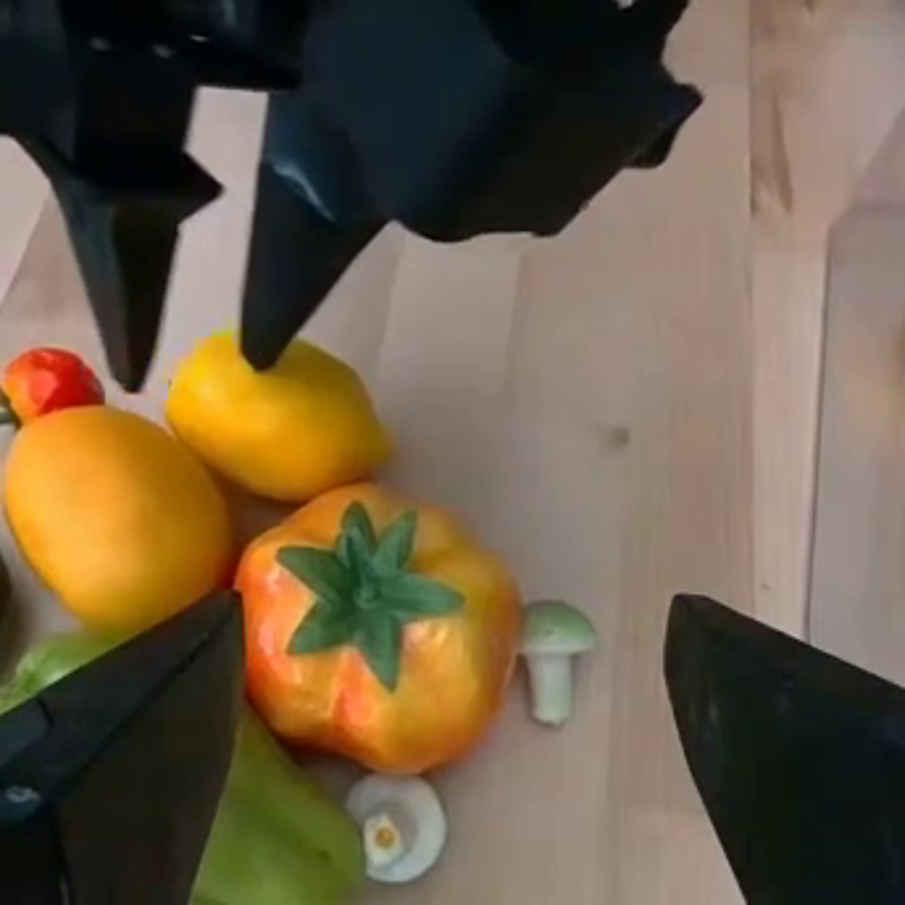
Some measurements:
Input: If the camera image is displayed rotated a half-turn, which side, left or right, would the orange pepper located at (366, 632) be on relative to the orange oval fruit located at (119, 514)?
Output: left
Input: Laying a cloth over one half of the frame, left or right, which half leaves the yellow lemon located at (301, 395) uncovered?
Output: right
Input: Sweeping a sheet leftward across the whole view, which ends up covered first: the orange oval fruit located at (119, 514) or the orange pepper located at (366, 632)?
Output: the orange pepper
